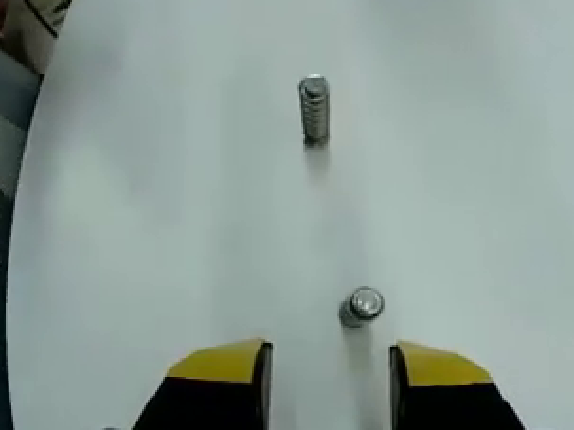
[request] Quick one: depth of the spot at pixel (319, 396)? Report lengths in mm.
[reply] 204 millimeters
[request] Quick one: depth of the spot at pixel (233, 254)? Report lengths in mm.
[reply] 232 millimeters
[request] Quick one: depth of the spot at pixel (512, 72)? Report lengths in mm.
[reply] 261 millimeters
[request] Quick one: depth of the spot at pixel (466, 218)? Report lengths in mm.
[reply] 229 millimeters
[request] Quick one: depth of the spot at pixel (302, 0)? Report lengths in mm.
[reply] 293 millimeters
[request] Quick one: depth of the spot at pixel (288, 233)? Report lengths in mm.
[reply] 234 millimeters
